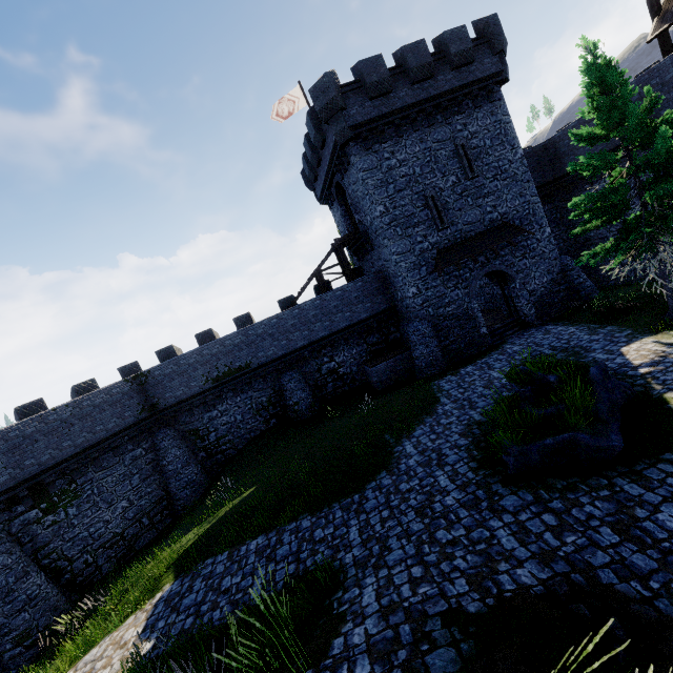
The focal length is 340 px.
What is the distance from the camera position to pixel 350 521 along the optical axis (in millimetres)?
9477

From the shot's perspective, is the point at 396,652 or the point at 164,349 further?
the point at 164,349

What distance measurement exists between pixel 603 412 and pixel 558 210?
68.8 ft

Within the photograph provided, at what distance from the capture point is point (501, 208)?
20.0m

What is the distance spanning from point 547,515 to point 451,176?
18.3m

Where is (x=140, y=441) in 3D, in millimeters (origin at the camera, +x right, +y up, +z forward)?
(-11665, -6224, 20016)

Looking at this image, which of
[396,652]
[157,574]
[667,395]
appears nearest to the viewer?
[396,652]

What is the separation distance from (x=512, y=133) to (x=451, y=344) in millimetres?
13002

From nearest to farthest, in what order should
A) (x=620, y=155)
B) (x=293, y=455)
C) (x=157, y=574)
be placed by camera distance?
1. (x=157, y=574)
2. (x=620, y=155)
3. (x=293, y=455)

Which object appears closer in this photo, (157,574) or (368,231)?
(157,574)

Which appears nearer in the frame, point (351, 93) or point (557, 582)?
point (557, 582)

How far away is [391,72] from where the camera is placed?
18172 millimetres

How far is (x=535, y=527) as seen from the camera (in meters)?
6.49

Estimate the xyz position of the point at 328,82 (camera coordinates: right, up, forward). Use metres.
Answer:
(-0.40, 12.99, 17.22)

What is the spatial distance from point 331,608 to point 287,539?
3.91 meters

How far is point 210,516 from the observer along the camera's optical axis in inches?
569

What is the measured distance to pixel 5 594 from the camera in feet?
45.6

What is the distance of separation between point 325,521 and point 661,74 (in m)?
24.4

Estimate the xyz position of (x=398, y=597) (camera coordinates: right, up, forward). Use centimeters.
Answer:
(103, -438, 564)

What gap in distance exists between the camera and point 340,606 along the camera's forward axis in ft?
20.4

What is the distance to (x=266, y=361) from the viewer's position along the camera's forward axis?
21.4 m

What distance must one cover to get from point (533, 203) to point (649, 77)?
6.86 m

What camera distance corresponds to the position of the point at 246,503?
13188mm
